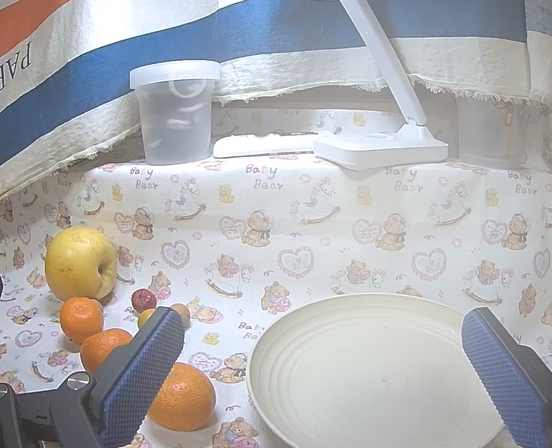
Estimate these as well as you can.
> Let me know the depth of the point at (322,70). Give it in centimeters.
The camera is 37.0 cm from the point at (322,70).
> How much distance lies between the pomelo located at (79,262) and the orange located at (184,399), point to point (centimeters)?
roughly 19.7 cm
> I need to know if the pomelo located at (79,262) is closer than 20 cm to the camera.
no
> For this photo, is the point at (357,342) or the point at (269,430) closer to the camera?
The point at (269,430) sits closer.
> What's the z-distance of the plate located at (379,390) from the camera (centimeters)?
Close to 21.2 cm.
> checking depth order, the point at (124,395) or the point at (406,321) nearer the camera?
The point at (124,395) is closer.
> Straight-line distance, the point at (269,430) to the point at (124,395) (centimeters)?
Looks like 15.2 cm.
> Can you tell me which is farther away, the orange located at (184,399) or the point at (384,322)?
My answer is the point at (384,322).
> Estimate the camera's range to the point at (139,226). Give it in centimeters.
The depth is 35.6 cm.
